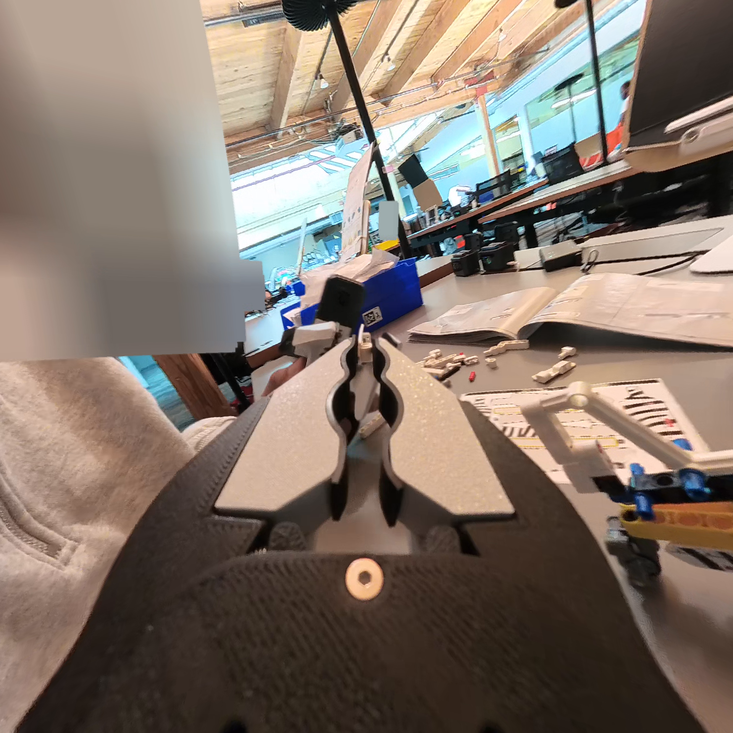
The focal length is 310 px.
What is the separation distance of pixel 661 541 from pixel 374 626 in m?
0.167

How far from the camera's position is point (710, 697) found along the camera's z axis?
0.321 ft

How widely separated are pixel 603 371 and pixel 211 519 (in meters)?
0.303

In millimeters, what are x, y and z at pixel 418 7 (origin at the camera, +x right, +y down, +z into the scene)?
(678, -4706, 4030)

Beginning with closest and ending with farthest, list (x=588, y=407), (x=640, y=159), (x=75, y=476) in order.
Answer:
(x=588, y=407) < (x=75, y=476) < (x=640, y=159)

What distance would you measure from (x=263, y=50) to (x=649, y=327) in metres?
5.306

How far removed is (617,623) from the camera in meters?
0.048

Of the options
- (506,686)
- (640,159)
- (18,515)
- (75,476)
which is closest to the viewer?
(506,686)

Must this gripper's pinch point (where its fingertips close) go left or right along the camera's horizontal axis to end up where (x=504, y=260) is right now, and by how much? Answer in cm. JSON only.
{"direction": "right", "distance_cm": 30.9}

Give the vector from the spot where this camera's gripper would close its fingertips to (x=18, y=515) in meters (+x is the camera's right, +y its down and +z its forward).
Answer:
(-0.178, 0.091, 0.005)

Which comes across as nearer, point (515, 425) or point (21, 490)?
point (21, 490)

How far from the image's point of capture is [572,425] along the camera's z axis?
216 mm

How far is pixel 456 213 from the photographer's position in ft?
8.083

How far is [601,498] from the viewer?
166mm

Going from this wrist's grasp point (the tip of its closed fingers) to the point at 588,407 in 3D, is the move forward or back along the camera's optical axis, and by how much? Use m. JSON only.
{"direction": "back", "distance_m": 0.045}

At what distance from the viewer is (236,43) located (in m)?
3.435

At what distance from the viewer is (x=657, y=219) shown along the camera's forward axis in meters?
1.500

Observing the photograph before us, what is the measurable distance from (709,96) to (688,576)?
41.4 centimetres

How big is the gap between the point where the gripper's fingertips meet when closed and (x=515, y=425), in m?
0.153

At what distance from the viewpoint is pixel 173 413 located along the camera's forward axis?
10.419ft

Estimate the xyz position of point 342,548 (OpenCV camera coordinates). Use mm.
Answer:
(-16, 118, 200)

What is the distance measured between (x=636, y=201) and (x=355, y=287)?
183.7 cm

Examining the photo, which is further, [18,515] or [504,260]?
[504,260]

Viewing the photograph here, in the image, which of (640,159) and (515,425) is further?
(640,159)

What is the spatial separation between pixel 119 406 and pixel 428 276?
0.804 meters

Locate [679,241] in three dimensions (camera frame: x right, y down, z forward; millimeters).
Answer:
(460, -184, 451)

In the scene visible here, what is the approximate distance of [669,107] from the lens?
12.20 inches
